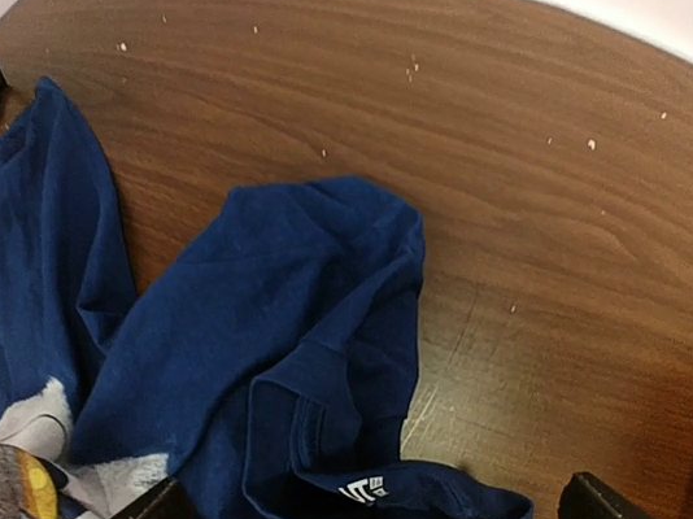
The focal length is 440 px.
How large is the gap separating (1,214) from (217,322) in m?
0.21

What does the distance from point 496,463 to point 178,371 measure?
158 millimetres

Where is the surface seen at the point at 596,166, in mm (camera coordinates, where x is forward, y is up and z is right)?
(255, 63, 164)

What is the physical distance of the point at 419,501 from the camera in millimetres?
164

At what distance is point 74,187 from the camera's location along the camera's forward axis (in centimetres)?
26.4

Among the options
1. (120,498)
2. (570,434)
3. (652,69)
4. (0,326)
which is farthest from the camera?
(652,69)

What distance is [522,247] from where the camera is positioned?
23.8 centimetres

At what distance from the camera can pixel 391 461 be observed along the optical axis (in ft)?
0.64

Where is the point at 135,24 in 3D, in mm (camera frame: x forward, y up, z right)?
(368, 238, -215)

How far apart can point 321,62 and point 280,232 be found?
17.1 centimetres

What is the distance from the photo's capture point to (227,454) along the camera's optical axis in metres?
0.17

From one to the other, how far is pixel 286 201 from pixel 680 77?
35.4cm

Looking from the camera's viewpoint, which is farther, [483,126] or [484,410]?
[483,126]

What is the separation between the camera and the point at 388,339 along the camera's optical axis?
20.2 centimetres

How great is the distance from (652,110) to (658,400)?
0.721ft

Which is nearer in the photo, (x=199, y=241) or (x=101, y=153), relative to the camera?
(x=199, y=241)

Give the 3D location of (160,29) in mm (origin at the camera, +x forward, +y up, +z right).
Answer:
(357, 220, -179)

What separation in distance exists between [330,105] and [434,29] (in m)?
0.12

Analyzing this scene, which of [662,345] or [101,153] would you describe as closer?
[662,345]

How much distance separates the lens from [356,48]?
1.028ft

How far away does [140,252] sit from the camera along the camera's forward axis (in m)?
0.26

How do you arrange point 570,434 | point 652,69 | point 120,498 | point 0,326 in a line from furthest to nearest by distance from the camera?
point 652,69 → point 0,326 → point 570,434 → point 120,498

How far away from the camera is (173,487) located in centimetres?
8.8
